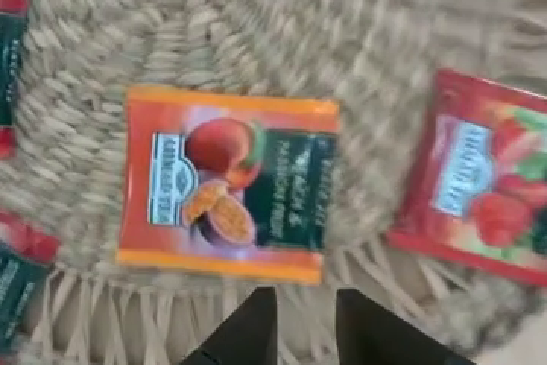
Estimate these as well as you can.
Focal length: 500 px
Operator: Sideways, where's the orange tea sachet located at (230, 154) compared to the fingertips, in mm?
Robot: 22 to the left
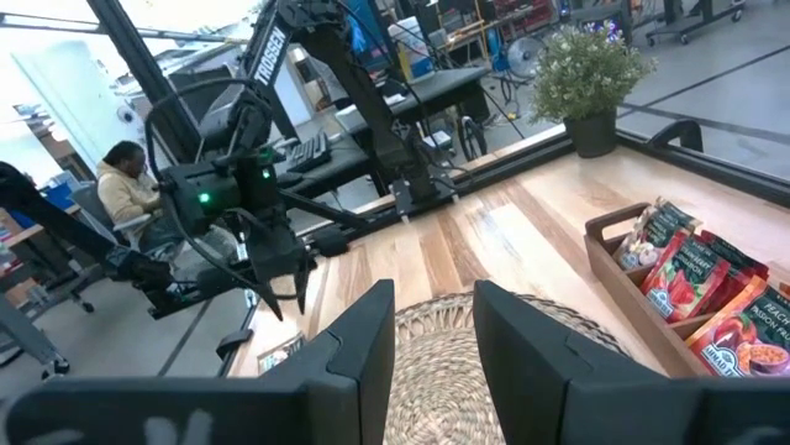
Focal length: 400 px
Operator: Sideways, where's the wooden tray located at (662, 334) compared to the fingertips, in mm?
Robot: 197 to the right
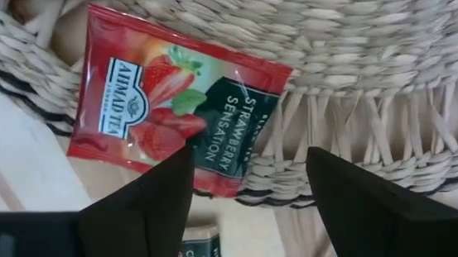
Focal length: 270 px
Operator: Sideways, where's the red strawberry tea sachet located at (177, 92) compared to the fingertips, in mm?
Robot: 28 to the left
